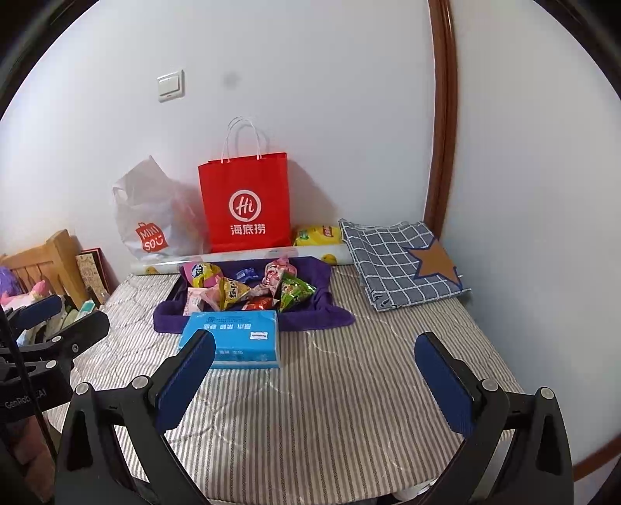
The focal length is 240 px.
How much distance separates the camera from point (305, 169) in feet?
2.110

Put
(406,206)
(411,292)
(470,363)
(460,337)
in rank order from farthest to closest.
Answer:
(406,206) → (411,292) → (460,337) → (470,363)

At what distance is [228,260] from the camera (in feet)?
1.867

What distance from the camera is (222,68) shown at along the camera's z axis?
0.446 m

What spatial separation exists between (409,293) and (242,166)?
0.475 m

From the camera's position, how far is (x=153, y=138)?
518 millimetres

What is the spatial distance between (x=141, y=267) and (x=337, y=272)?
1.801ft

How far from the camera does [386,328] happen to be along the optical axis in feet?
1.397

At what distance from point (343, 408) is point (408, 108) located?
744 mm

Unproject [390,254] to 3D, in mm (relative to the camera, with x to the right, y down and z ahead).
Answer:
(190, -25, 590)

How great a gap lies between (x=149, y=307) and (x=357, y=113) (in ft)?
2.400

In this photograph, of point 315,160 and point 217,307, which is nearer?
point 217,307

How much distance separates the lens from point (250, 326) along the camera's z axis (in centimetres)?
34.9

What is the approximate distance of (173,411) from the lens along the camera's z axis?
0.205 ft

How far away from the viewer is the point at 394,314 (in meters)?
0.456

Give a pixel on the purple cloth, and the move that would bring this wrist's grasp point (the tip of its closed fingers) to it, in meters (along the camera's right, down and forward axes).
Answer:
(322,315), offset (0.011, 0.053, 0.287)

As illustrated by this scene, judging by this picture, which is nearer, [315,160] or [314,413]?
[314,413]

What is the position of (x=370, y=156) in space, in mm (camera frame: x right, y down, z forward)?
(158, -313, 634)
